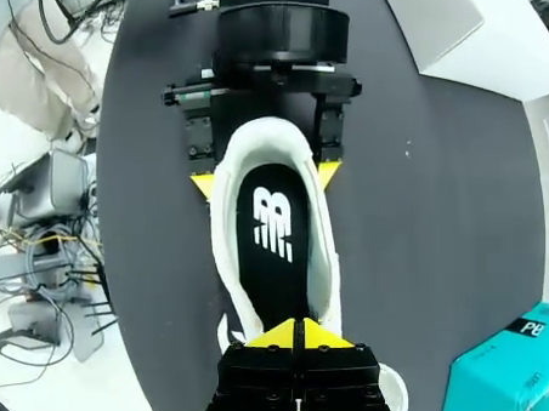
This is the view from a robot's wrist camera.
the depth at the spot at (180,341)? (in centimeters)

approximately 22.8 cm

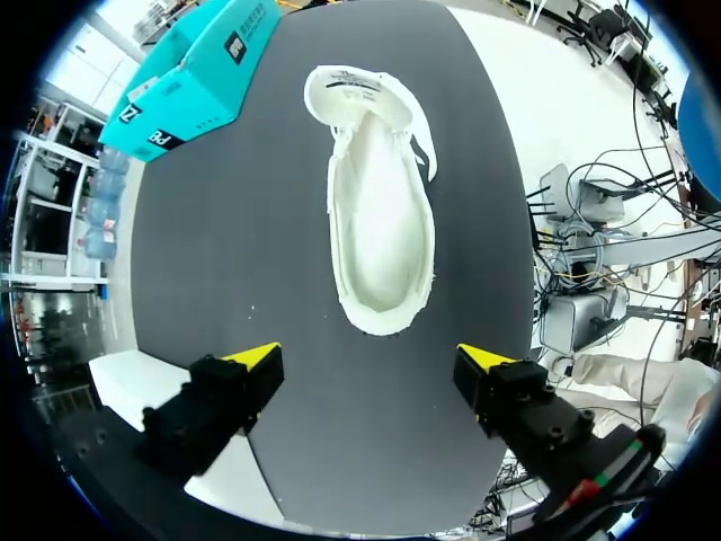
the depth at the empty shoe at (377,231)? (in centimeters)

approximately 21.5 cm

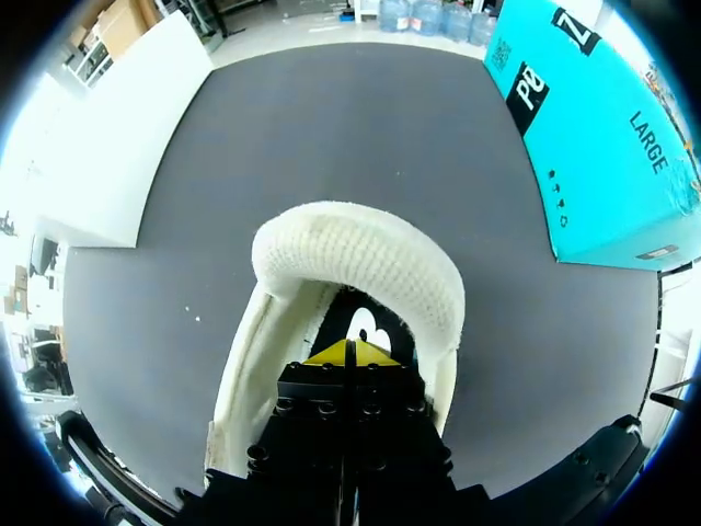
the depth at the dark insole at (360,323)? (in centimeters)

approximately 12.5 cm

